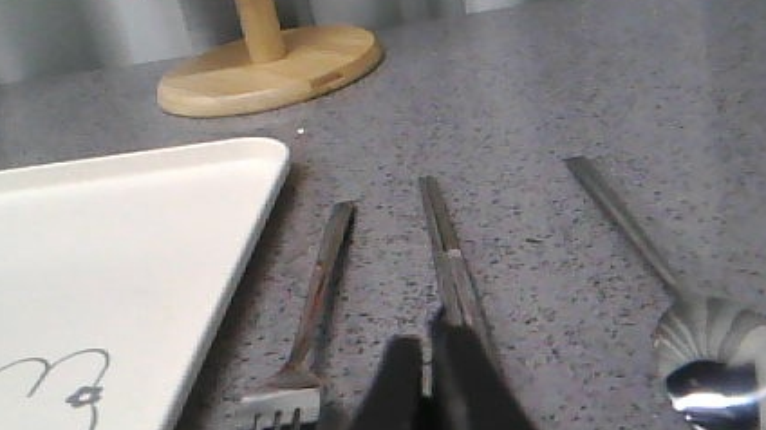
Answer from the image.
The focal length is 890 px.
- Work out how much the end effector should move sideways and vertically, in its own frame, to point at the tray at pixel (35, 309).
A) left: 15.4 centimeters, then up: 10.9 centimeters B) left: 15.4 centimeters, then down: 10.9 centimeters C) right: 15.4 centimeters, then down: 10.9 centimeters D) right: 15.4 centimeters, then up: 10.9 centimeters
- B
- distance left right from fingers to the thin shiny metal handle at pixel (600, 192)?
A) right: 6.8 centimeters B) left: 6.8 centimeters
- A
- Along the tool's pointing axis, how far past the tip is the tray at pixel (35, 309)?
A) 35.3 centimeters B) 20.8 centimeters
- B
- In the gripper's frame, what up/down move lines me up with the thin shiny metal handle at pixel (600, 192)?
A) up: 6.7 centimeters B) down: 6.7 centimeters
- B
